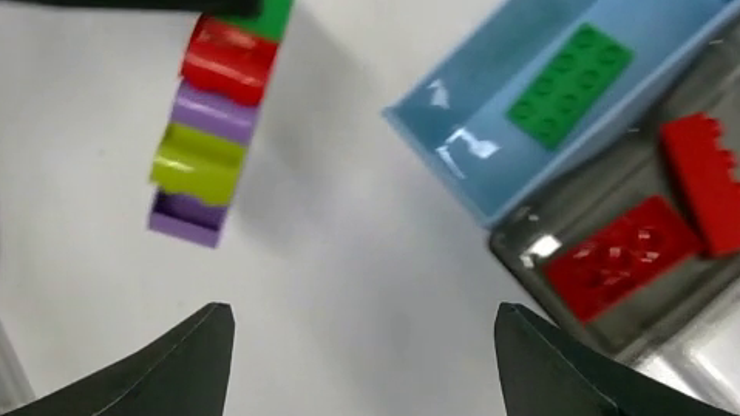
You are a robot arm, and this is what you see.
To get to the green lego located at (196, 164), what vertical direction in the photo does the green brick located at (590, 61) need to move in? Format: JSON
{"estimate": "down"}

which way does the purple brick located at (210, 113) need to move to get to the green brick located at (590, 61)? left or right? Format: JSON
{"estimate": "right"}

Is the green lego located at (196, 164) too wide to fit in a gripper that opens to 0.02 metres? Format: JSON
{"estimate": true}

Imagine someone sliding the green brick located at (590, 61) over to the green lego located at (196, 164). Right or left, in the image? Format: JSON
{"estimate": "left"}

